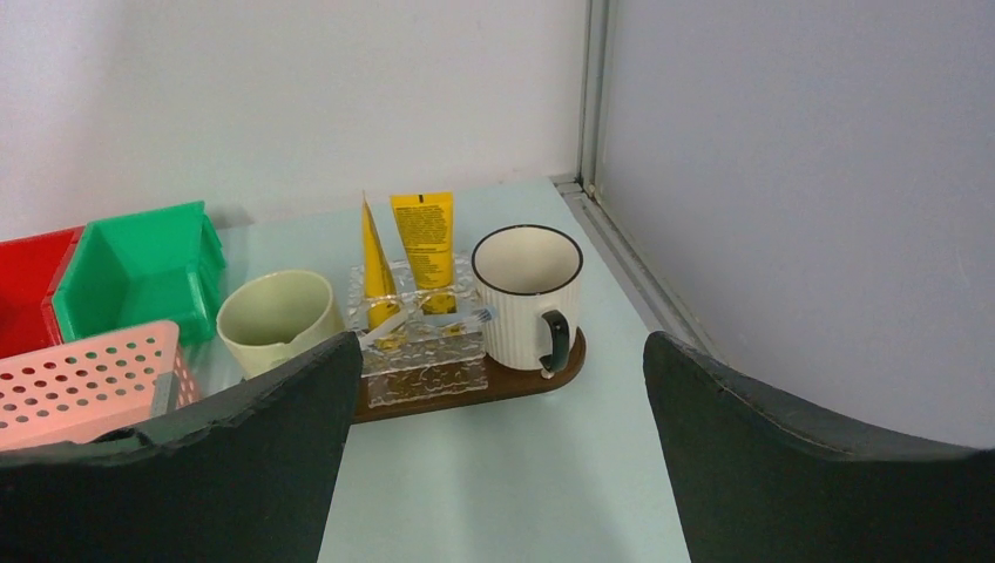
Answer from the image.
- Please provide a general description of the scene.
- The photo shows a pale tabletop enclosed by light-coloured panels, with two dark gripper fingers in the foreground. Several plastic containers stand on the left, beside a pale green cup. Near the centre, a dark brown wooden base holds a clear rack with two tubes and a ribbed mug.
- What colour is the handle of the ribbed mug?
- The handle of the ribbed mug is black.
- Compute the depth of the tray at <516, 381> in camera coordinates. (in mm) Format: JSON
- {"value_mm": 435}
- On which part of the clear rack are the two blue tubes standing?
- The tubes are yellow, not blue.
